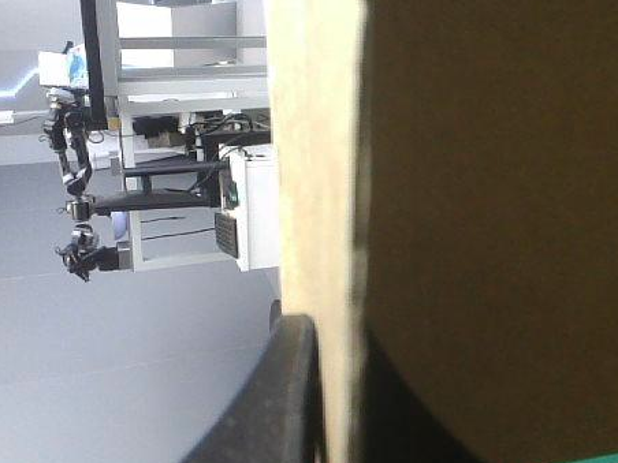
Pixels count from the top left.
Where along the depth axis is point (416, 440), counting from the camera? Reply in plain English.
0.08 m.
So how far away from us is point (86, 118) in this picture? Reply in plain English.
It's about 2.52 m away.
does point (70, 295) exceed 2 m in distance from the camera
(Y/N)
Y
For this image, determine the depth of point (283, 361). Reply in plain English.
Around 0.10 m.
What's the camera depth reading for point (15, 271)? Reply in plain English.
Point (15, 271) sits about 3.26 m away.
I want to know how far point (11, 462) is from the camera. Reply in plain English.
I'd say 2.35 m.
